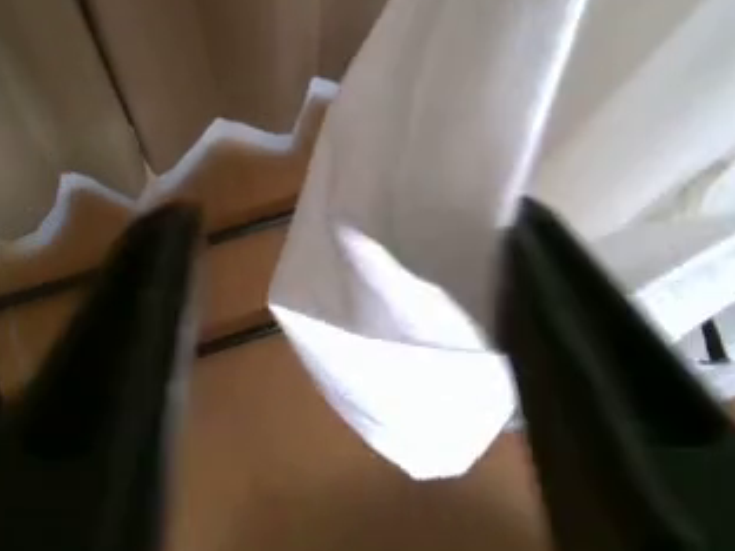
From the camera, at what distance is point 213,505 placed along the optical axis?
1.080 meters

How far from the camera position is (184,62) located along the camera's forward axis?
0.995 metres

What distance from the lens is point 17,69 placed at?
34.94 inches

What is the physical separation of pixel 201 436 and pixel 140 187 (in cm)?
39.1

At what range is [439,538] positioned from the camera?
3.589 feet

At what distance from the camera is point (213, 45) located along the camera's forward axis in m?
1.006

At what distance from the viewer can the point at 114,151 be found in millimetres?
1044

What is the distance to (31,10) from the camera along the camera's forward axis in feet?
2.517

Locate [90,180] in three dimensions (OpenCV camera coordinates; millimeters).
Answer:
(-439, -152, 1174)

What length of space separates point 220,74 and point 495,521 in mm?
746

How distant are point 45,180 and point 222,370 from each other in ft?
1.300

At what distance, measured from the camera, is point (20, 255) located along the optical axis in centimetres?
115.6

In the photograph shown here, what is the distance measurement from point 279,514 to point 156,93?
0.609 meters

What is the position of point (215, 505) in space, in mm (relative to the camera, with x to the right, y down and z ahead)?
(-216, 327, 1080)

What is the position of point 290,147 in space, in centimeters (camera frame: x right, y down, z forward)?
(-12.7, -21.4, 126.2)

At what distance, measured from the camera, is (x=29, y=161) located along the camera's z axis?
105.1cm
